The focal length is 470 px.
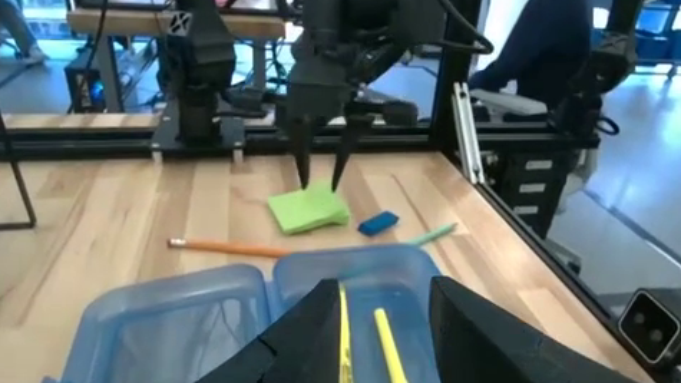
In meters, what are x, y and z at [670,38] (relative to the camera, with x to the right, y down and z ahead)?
(2.938, -1.363, 4.174)

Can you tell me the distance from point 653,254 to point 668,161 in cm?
131.2

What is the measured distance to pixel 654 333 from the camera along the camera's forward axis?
0.351 metres

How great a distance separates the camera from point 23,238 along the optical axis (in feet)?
1.519

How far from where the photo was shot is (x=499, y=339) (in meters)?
0.072

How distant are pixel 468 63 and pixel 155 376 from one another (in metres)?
0.569

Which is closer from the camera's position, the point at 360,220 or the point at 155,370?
the point at 155,370

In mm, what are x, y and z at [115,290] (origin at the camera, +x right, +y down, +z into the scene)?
(-185, 81, 375)

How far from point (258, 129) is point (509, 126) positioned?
41.6 centimetres

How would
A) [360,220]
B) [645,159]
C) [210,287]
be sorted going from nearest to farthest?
[210,287] → [360,220] → [645,159]

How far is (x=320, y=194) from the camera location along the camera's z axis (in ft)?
1.861

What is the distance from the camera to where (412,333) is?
14.87 inches

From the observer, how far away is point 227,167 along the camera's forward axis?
25.20 inches

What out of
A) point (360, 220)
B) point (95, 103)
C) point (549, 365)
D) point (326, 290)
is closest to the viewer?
point (549, 365)

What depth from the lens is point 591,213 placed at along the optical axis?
7.800 ft

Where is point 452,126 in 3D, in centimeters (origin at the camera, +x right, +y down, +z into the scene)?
(17.0, -9.7, 71.1)

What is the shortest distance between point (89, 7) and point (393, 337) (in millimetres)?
1726

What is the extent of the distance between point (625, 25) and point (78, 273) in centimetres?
80.1

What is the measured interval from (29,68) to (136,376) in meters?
3.953

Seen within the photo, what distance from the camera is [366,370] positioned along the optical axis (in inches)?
13.52

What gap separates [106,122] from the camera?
0.723 meters

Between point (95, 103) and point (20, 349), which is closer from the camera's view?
point (20, 349)

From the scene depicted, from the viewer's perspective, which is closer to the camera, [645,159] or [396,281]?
[396,281]
